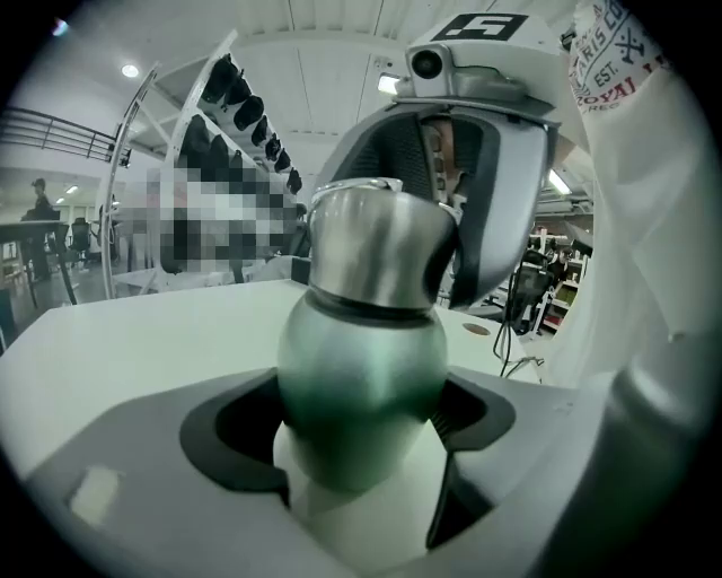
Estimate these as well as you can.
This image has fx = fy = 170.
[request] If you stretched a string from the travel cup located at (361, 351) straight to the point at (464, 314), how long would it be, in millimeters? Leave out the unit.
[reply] 430
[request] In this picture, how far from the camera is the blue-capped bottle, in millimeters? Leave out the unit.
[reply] Not in view.
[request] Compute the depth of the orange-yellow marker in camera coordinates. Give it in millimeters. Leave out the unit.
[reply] No orange-yellow marker in view.
